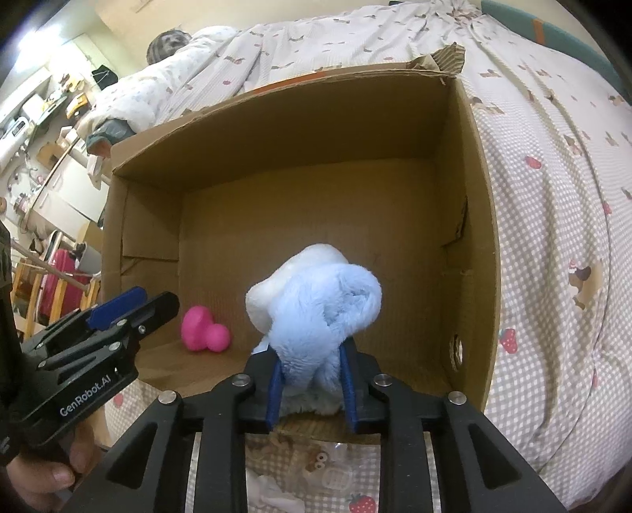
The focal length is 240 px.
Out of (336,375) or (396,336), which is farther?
(396,336)

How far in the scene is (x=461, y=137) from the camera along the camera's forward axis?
94 mm

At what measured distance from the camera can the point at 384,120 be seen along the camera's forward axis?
0.13m

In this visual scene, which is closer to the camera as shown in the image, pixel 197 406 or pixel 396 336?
pixel 197 406

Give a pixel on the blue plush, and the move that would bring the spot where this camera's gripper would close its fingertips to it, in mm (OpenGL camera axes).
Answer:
(324, 315), offset (3, 19, 28)

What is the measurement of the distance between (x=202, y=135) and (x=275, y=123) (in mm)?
54

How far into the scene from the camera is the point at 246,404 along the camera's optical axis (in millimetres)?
70

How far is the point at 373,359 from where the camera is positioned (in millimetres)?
93

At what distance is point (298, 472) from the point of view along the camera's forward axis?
0.15m

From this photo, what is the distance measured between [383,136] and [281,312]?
0.14 metres

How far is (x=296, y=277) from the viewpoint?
4.37 inches

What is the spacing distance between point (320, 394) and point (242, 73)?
2.572 ft

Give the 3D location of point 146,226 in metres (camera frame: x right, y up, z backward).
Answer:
(-0.175, 0.049, -0.207)

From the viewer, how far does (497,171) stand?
186mm

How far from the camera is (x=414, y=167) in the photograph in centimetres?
17.9

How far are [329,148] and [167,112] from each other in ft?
1.79

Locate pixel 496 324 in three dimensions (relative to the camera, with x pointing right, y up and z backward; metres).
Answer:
(0.075, -0.021, -0.079)
